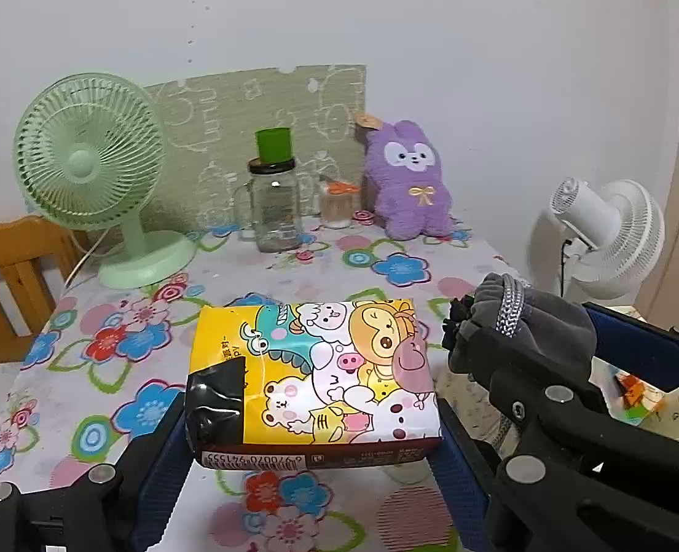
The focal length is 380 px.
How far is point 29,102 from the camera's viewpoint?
1.525 ft

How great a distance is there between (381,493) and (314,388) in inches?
8.05

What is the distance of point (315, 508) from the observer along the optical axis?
24.3 centimetres

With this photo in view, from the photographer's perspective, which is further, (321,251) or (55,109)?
(321,251)

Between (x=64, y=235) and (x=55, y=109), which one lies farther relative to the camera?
(x=64, y=235)

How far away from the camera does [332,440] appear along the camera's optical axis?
0.313 ft

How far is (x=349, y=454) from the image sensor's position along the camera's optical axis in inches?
3.77

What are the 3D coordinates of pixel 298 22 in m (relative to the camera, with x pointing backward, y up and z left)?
(-0.542, 0.437, 0.060)

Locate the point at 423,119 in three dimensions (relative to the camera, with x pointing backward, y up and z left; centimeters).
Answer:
(-67.9, 30.3, -16.6)

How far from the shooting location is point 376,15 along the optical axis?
0.560 meters

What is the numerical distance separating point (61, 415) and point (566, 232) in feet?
3.126

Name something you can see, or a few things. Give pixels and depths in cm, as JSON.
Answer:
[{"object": "cartoon tissue pack", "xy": [315, 382], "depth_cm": 10.5}]

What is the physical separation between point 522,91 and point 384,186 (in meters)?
0.414

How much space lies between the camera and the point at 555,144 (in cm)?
76.1

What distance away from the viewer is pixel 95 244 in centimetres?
63.2

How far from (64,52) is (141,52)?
6.04 inches

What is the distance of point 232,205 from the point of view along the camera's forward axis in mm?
682

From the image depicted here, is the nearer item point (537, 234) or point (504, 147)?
point (504, 147)
